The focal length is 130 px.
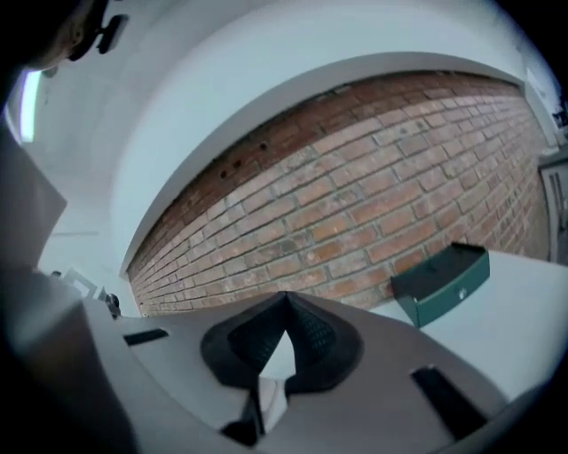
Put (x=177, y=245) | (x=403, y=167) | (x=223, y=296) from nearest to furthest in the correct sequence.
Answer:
1. (x=403, y=167)
2. (x=223, y=296)
3. (x=177, y=245)

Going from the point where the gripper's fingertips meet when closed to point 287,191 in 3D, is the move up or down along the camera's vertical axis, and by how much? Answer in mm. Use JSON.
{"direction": "up", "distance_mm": 169}

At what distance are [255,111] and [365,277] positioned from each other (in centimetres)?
59.7

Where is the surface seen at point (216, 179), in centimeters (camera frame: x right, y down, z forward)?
(-28.8, -20.3, 50.7)

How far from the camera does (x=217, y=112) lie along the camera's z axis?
12.83 inches

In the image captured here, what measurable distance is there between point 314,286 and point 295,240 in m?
0.155

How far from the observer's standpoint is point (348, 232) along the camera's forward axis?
358 mm

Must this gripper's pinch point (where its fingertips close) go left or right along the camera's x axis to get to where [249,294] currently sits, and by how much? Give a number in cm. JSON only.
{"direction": "left", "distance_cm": 12.7}

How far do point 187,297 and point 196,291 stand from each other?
0.120 m

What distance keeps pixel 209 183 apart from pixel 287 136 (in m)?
0.377

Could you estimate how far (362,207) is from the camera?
345 millimetres

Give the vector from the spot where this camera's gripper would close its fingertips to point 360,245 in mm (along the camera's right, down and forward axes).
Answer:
(217, -5, 240)

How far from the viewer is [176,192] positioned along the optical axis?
0.514 meters

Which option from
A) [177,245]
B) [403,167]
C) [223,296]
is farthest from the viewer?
[177,245]

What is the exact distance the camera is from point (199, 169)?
467mm

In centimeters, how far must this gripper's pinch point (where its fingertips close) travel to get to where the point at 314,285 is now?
31.9

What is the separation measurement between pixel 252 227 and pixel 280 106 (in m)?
0.414

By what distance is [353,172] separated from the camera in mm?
350

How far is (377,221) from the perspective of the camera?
33.2cm

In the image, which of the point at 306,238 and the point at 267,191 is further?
the point at 267,191

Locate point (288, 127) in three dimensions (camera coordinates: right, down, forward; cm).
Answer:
(1.0, -35.4, 40.6)

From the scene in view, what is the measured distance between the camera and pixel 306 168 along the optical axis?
393 millimetres

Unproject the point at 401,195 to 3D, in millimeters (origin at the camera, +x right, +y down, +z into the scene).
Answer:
(329, -93, 307)

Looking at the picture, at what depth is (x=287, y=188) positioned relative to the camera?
0.413 m

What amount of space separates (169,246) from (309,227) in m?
0.797

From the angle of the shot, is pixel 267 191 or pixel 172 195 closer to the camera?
pixel 267 191

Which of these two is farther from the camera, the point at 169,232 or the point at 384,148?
the point at 169,232
